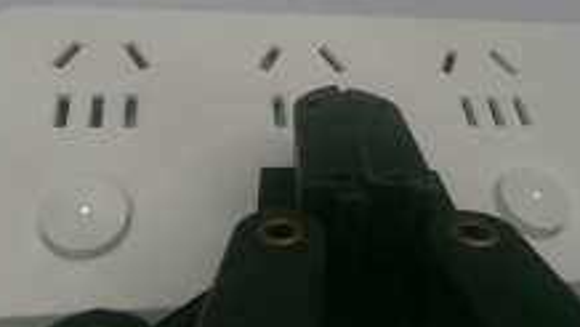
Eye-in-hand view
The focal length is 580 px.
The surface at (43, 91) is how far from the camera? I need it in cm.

11.2 centimetres

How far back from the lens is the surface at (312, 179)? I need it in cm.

7.7 centimetres

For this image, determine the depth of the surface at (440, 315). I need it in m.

0.070 metres

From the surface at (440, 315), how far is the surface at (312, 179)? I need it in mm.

23 millimetres

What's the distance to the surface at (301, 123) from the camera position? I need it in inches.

3.5 inches

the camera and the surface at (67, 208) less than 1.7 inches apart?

no

